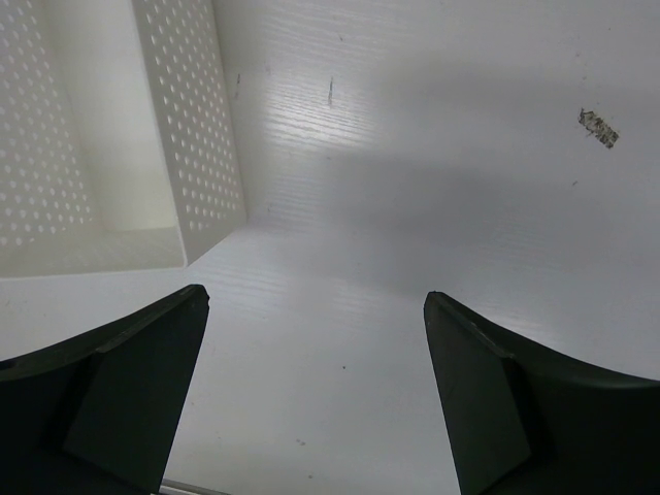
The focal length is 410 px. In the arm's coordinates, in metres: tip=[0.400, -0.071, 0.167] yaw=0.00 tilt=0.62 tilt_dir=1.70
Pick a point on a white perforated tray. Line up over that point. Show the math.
White perforated tray: at (120, 175)
Spot straight below the gripper: (342, 218)
Gap right in the image ≈ -0.168 m
Gap up in the image ≈ 0.029 m
Image right, in the arm's axes = (cos(yaw), sin(yaw)) = (cos(0.00), sin(0.00)) = (1.000, 0.000)
Image up, in the arm's axes = (-sin(yaw), cos(yaw)) = (0.000, 1.000)
Move = gap right · image right + gap up · image up = -0.168 · (1.000, 0.000) + 0.029 · (0.000, 1.000) = (-0.168, 0.029) m
Goal = tip + move = (0.400, -0.071) + (-0.168, 0.029) = (0.232, -0.042) m
Length of the move = √((-0.168)² + 0.029²) = 0.170 m
Lined up before moving (within 0.02 m)? 0.170 ≥ 0.02, so no
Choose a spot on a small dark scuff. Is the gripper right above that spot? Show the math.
Small dark scuff: at (594, 124)
Spot straight below the gripper: (342, 218)
Gap right in the image ≈ 0.161 m
Gap up in the image ≈ 0.066 m
Image right, in the arm's axes = (cos(yaw), sin(yaw)) = (cos(0.00), sin(0.00)) = (1.000, 0.000)
Image up, in the arm's axes = (-sin(yaw), cos(yaw)) = (0.000, 1.000)
Move = gap right · image right + gap up · image up = 0.161 · (1.000, 0.000) + 0.066 · (0.000, 1.000) = (0.161, 0.066) m
Goal = tip + move = (0.400, -0.071) + (0.161, 0.066) = (0.561, -0.005) m
Length of the move = √(0.161² + 0.066²) = 0.174 m
Lined up (within 0.02 m)? 0.174 ≥ 0.02, so no
